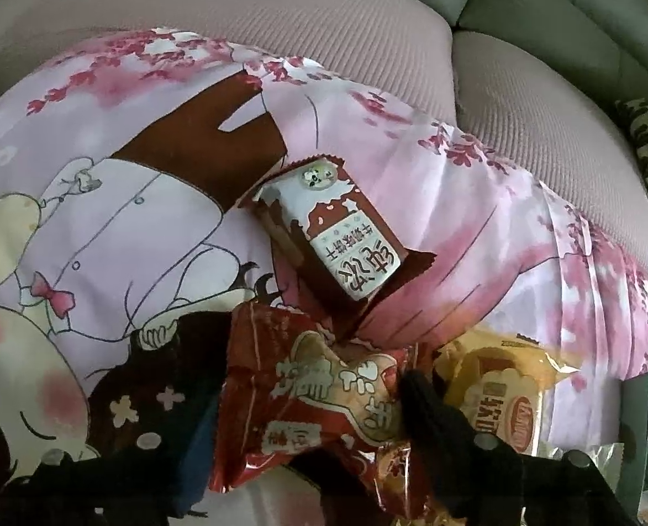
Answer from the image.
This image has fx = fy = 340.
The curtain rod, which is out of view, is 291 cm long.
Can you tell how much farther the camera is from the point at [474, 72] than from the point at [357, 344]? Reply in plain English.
It's 276 millimeters farther away.

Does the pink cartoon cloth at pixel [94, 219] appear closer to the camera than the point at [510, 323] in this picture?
yep

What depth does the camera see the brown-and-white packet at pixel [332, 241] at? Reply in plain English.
Its depth is about 138 millimeters.

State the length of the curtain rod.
The curtain rod is 291 cm long.

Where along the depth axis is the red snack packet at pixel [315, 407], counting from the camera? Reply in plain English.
The red snack packet at pixel [315, 407] sits about 88 millimeters away.

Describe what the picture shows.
Several wrapped snacks lie on a pink and white cartoon-print cloth on what looks like a sofa, with dark gripper fingers reaching in from the bottom.

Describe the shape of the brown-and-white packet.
Roughly rectangular, with crimped ends

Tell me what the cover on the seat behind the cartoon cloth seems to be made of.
It seems to be made of a soft, ribbed fabric.

